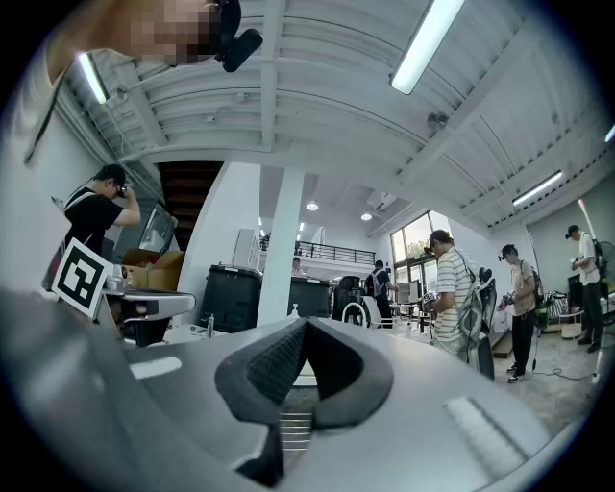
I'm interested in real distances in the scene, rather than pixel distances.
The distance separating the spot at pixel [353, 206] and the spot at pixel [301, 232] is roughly 3.06 m.
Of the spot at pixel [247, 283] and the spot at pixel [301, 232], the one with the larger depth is the spot at pixel [301, 232].
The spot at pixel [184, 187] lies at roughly 2.03 m from the camera.
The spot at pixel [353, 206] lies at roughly 7.07 m from the camera.
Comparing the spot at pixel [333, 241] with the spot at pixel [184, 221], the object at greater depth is the spot at pixel [333, 241].
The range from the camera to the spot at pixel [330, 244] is 7.56 m.
